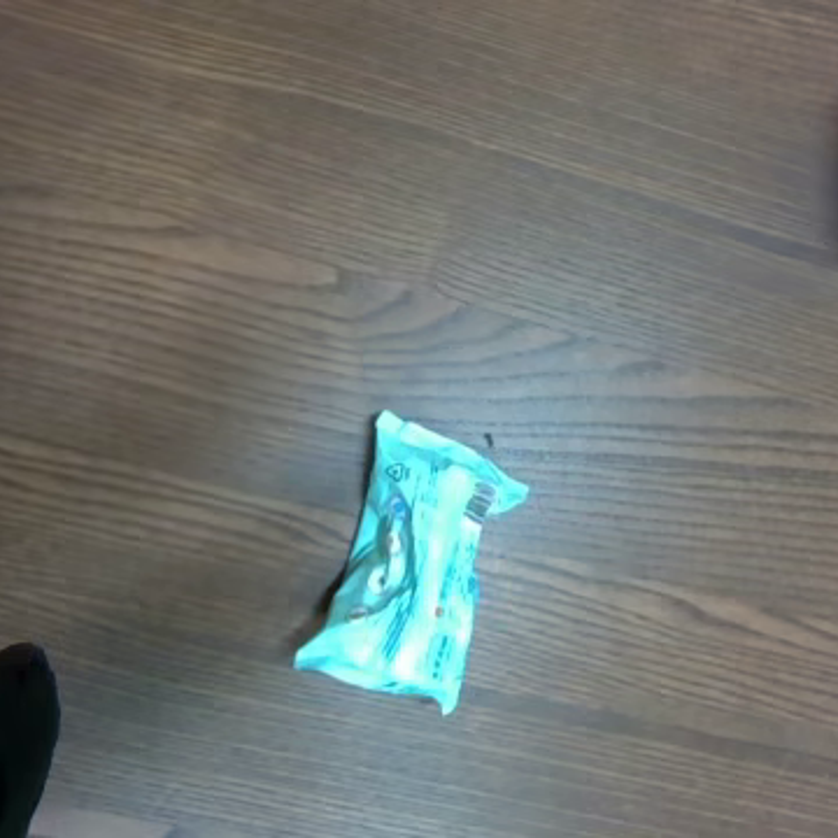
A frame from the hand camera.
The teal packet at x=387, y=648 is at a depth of 34.8 centimeters.
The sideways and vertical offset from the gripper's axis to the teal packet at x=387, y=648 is 2.5 centimeters left and 17.4 centimeters down.
